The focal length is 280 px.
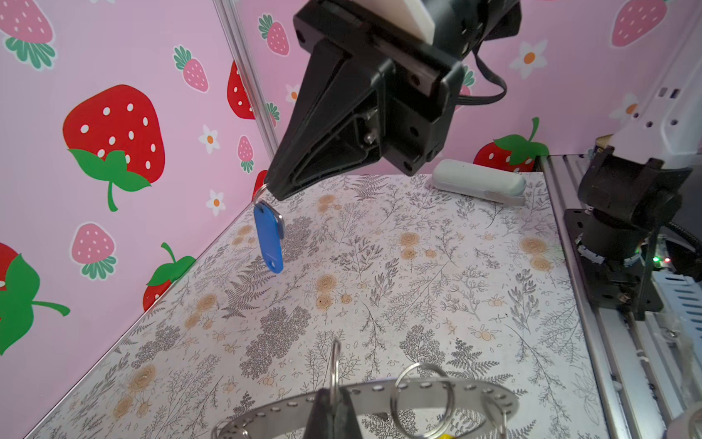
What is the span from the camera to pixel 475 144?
2.403 feet

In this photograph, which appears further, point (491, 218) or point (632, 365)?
point (491, 218)

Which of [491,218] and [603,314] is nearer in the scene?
[603,314]

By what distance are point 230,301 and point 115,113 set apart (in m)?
0.395

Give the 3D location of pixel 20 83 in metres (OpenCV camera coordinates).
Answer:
(-0.490, -0.190, 0.398)

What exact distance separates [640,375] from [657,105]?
276 millimetres

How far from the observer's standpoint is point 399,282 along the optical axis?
47.6 cm

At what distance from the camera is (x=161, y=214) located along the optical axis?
59.0cm

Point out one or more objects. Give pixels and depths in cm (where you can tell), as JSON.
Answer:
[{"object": "blue-tagged key", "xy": [268, 238], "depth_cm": 17.7}, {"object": "keyring", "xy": [451, 402]}]

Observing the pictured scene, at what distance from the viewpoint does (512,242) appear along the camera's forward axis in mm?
501

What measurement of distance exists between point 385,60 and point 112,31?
63.0 cm

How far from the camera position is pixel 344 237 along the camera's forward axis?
59.7 cm

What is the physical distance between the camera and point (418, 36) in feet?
0.499

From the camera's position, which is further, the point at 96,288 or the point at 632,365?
the point at 96,288

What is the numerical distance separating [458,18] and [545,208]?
49.9 centimetres

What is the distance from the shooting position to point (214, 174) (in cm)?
71.9

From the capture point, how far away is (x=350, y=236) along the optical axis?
59.6cm

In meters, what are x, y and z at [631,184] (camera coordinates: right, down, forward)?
(0.330, -0.036, 0.356)
